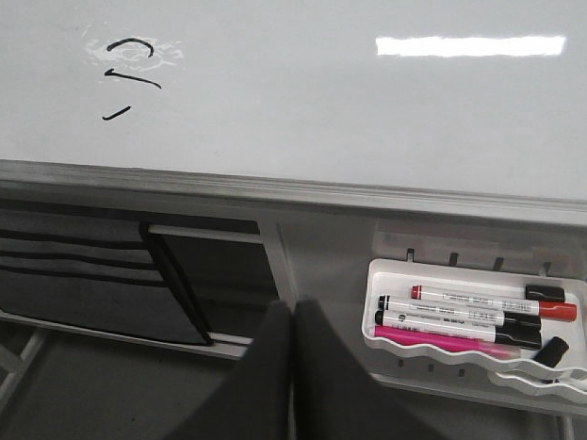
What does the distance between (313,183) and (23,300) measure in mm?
609

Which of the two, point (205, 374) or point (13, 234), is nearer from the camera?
point (13, 234)

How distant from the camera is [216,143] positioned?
37.1 centimetres

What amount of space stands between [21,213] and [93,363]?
81.8 centimetres

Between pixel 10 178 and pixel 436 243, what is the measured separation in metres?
0.399

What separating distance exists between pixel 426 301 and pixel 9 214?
484mm

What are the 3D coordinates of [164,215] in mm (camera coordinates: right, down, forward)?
(-136, -5, 487)

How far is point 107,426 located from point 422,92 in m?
1.128

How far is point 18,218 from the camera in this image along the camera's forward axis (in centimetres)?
55.5

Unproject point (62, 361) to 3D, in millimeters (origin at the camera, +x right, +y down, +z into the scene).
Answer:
(-618, 377, 1259)

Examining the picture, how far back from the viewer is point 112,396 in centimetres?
117.5

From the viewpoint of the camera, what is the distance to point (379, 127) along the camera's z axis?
0.333 metres

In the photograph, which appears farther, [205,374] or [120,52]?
[205,374]

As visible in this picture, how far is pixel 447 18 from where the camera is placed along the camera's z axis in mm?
301

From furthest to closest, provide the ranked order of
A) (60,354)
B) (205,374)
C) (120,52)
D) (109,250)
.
(60,354) → (205,374) → (109,250) → (120,52)

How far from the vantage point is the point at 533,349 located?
0.413 m

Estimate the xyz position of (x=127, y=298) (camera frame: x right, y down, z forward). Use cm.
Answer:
(-22.9, 10.8, 64.4)

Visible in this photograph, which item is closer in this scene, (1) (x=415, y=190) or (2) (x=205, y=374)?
(1) (x=415, y=190)

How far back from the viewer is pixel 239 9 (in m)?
0.333

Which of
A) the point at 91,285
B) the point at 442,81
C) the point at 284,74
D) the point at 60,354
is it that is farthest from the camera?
the point at 60,354

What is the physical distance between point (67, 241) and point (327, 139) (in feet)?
1.234

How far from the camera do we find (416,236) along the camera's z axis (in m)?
0.431

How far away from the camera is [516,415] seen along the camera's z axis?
1.023 meters
